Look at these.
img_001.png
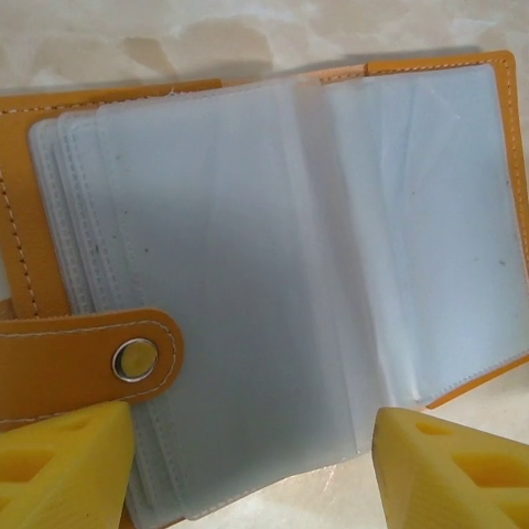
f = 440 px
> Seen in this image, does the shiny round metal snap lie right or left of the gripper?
left
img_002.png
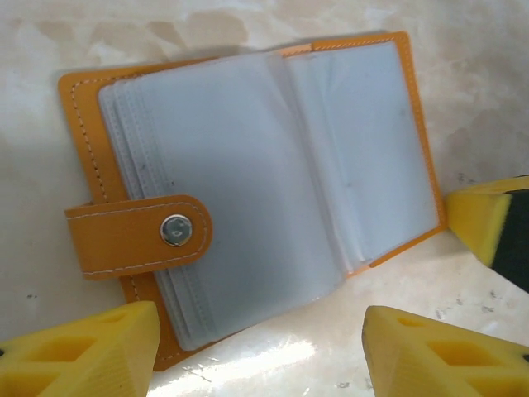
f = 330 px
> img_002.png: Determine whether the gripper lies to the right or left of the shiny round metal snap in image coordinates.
right
